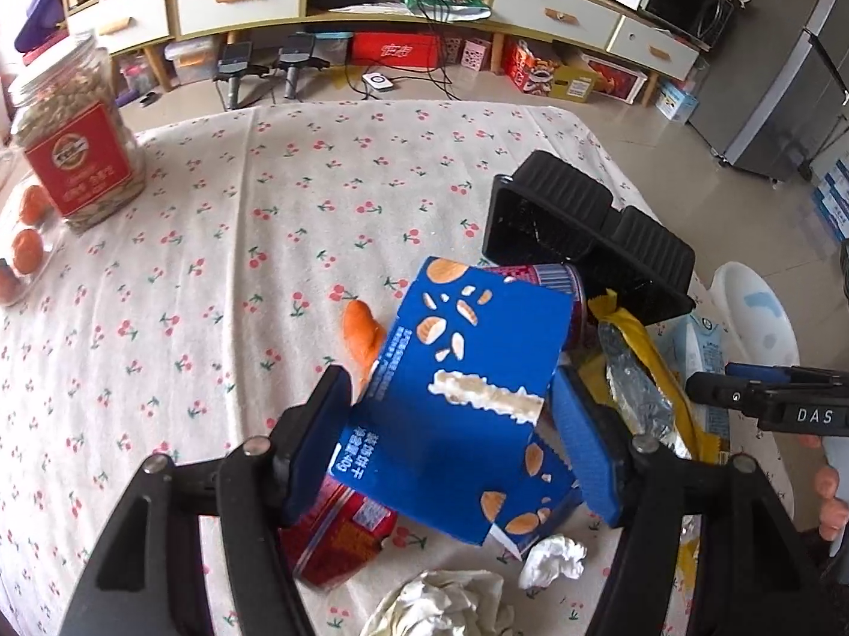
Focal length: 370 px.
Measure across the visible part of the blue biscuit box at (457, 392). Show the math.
Actual span ≈ 5.5 cm
Opposite edges: (378, 356), (533, 426)
Apparent span = √((533 - 378)² + (426 - 356)²) = 170 px
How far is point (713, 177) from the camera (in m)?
1.185
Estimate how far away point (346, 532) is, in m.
0.130
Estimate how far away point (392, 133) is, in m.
0.324
